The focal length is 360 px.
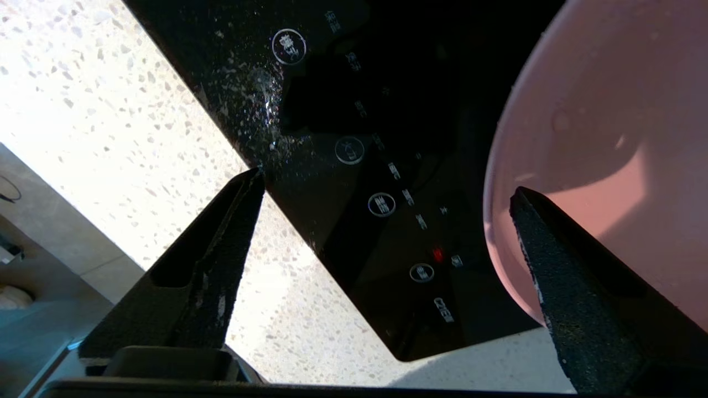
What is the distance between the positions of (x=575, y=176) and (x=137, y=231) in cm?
21.4

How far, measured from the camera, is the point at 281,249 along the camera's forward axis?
0.190m

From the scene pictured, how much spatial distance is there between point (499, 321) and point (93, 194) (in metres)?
0.227

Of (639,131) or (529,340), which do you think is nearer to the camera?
(639,131)

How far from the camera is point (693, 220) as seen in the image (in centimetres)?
15.8

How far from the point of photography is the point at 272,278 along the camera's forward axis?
204 millimetres

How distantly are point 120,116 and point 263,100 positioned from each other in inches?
2.57

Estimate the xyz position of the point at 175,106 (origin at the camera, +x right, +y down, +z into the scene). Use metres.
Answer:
(-0.075, -0.040, 0.149)

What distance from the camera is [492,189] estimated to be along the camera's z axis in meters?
0.131

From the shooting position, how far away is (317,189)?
163 millimetres

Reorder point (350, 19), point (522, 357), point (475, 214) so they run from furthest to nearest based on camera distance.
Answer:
point (522, 357) → point (475, 214) → point (350, 19)

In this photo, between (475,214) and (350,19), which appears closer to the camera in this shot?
(350,19)

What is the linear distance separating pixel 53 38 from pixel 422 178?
155 millimetres

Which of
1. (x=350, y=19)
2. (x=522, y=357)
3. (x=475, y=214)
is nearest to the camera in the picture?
(x=350, y=19)

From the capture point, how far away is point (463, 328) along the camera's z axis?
0.211 meters

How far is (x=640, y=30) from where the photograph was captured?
0.118 metres

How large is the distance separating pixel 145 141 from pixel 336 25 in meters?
0.100

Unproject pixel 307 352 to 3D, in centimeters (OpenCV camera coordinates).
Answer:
(-3.3, 10.2, 24.4)

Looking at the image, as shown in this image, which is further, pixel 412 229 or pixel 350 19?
pixel 412 229

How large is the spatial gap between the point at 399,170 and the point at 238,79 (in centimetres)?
7.4

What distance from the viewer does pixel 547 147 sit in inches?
5.59

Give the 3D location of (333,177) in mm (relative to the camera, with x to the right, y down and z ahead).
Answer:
(-10, -11, 159)

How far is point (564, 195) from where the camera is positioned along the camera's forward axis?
0.510ft
